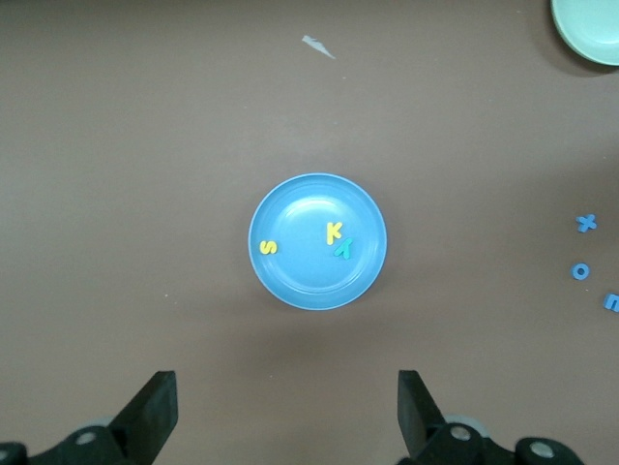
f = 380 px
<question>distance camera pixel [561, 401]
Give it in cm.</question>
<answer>58.9 centimetres</answer>
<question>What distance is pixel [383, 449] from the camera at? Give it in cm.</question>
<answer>59.1 centimetres</answer>
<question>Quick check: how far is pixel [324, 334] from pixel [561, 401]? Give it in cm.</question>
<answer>39.3 centimetres</answer>
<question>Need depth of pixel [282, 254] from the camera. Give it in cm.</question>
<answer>55.4 centimetres</answer>
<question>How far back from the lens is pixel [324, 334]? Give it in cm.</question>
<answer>57.3 centimetres</answer>
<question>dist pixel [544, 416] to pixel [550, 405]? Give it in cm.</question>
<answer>2.0 centimetres</answer>
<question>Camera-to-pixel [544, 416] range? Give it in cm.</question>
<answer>59.1 centimetres</answer>
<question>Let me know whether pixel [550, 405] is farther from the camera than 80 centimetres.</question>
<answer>no</answer>
